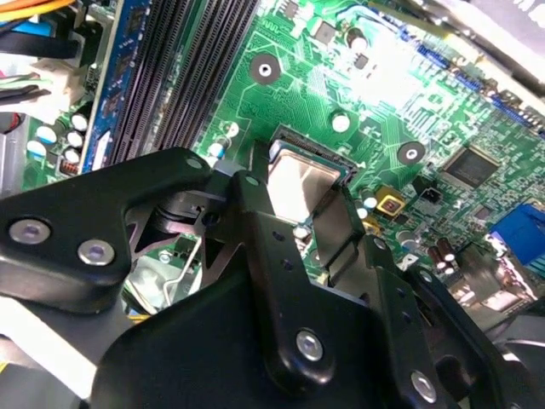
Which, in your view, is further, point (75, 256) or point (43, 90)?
point (43, 90)

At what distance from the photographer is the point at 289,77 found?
0.438 ft

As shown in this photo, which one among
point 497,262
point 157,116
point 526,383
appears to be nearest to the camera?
point 526,383

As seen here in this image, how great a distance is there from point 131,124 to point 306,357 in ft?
0.389

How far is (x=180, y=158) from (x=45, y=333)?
6.1 centimetres

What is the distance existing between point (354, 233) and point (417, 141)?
2.23 inches

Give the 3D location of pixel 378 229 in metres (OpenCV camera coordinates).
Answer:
(0.054, 0.014, 0.172)

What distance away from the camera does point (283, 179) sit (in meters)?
0.148

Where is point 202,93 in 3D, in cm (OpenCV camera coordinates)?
(-2.8, -4.4, 13.5)

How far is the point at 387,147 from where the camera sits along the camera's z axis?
151 millimetres

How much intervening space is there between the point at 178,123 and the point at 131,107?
19mm

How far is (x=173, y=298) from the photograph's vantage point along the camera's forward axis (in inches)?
7.97

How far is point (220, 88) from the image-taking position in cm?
13.7

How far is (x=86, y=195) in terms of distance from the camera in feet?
0.251

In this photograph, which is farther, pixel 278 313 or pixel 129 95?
pixel 129 95

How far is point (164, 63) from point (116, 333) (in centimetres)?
10.2

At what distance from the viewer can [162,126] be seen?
142 mm

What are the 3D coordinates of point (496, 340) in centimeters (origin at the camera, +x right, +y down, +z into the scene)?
(9.7, 6.0, 14.5)

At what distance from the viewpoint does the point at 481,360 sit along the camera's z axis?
92mm

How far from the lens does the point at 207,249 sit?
4.36 inches

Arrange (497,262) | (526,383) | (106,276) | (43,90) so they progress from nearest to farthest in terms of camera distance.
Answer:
(106,276) < (526,383) < (43,90) < (497,262)

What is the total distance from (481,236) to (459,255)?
0.050 feet
